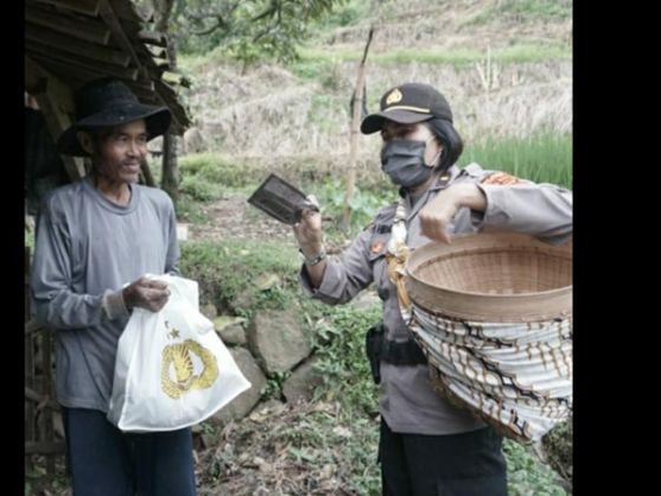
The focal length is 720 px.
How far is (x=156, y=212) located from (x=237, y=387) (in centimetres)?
70

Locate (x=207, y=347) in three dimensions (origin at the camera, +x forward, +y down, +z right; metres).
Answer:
(2.42, 0.33, -0.42)

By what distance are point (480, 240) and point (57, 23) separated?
1878 millimetres

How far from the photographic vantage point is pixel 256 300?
16.7 feet

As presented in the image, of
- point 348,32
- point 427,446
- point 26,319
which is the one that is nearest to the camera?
point 427,446

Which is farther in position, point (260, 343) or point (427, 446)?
point (260, 343)

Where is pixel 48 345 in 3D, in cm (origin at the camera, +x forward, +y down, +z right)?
(372, 51, -147)

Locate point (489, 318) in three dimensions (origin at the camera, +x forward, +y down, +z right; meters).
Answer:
(1.80, 0.17, 0.39)

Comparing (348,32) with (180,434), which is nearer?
(180,434)

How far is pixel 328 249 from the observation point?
303 inches

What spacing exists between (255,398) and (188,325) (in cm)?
251

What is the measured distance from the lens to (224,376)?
8.00 ft

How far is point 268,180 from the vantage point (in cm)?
267

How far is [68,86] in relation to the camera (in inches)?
157

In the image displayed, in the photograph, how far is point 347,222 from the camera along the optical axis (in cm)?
843

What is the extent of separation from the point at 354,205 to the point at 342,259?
6.38 metres

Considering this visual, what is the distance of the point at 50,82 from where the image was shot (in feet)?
11.8

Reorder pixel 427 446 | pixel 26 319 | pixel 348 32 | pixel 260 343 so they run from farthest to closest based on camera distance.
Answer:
1. pixel 348 32
2. pixel 260 343
3. pixel 26 319
4. pixel 427 446

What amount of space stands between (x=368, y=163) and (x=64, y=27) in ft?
29.7

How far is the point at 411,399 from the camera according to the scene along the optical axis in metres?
2.21

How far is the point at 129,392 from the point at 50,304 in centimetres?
38

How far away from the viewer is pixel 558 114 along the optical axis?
35.5 ft
